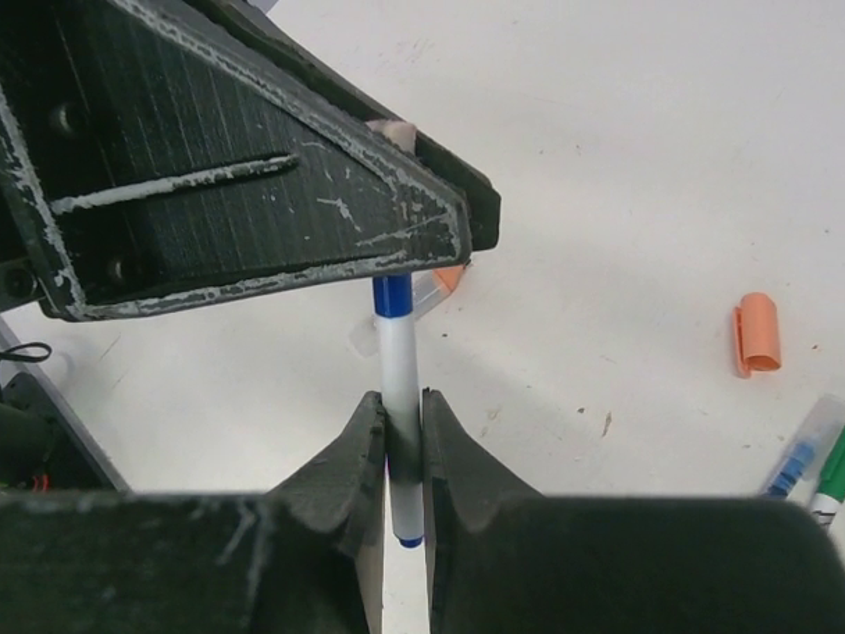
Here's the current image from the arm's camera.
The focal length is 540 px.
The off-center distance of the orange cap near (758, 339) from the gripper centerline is 18.4cm right.
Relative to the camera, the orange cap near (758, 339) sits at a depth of 28.4cm.
